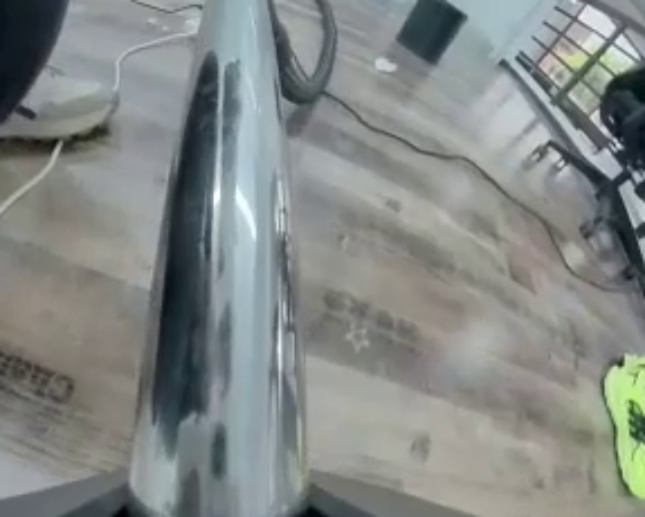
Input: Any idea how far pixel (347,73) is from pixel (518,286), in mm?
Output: Approx. 665 mm
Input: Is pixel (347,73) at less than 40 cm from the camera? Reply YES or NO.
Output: NO
